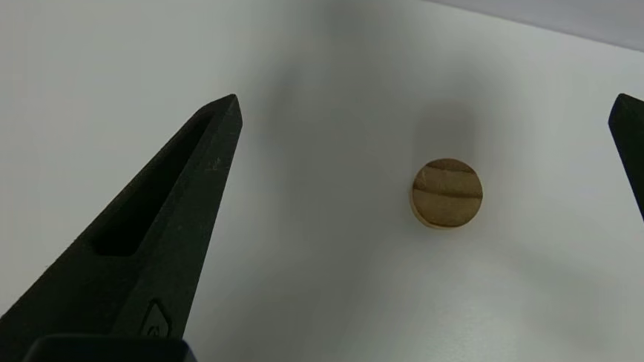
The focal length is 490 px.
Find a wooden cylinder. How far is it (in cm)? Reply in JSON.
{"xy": [446, 193], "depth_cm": 23.7}
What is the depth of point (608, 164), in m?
0.257
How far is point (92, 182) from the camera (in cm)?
24.4
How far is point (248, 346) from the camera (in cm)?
22.1
